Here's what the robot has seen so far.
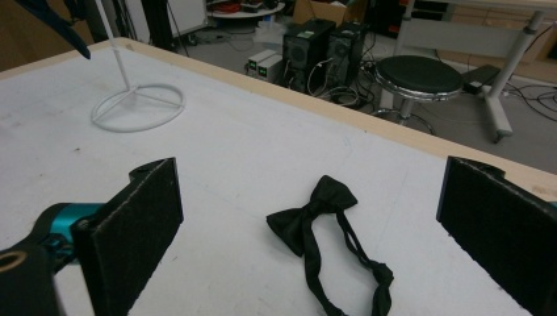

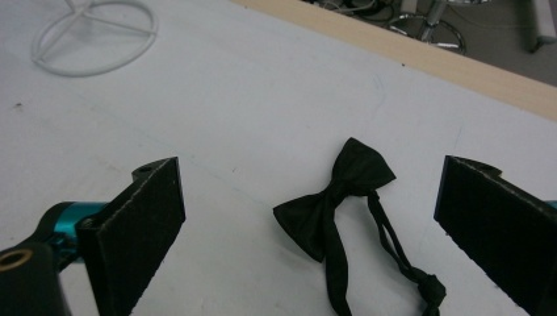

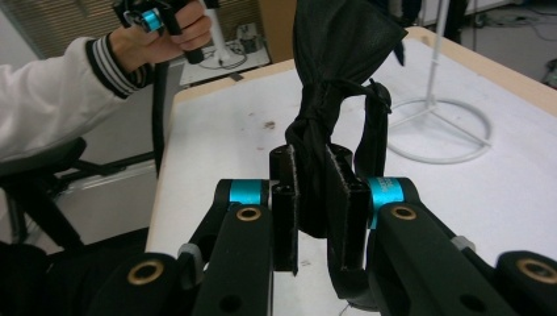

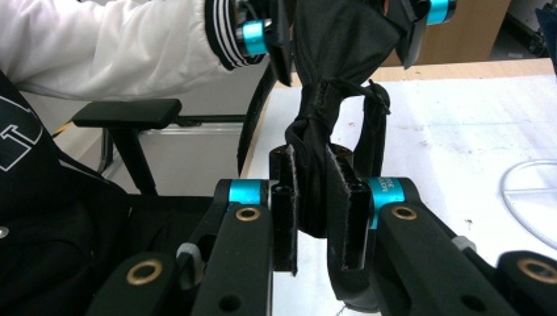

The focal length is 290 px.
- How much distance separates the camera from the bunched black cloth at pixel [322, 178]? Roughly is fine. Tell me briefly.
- I'd estimate 3 inches.
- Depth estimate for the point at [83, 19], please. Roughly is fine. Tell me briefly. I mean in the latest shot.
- It's 13 inches away.
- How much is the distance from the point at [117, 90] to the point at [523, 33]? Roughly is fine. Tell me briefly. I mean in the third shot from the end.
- ~67 inches
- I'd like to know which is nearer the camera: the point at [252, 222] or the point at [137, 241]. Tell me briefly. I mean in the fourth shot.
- The point at [252, 222] is nearer the lens.
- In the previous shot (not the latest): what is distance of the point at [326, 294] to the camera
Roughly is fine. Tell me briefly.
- Roughly 10 inches.
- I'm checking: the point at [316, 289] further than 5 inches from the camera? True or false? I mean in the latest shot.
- True.
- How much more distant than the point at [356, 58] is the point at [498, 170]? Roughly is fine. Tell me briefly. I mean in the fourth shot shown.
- Depth difference is 10 inches.
